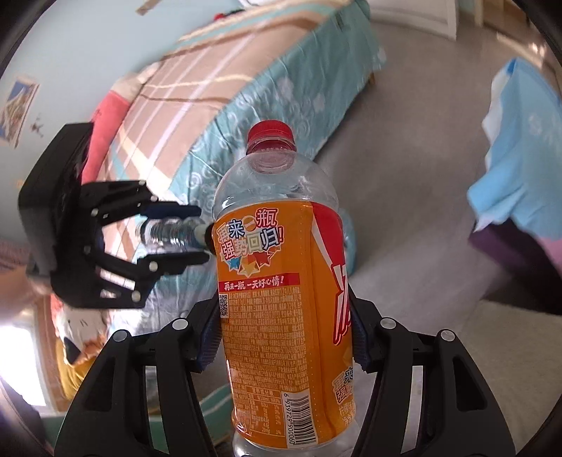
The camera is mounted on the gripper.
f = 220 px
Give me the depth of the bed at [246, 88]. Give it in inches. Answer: 16.5 in
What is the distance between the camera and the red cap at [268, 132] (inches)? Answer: 4.4 in
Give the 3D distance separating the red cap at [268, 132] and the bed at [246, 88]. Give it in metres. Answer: 0.418 m
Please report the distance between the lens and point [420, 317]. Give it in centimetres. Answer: 53.2 cm
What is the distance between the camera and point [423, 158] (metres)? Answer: 0.614 m
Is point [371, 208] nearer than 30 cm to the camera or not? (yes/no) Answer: No
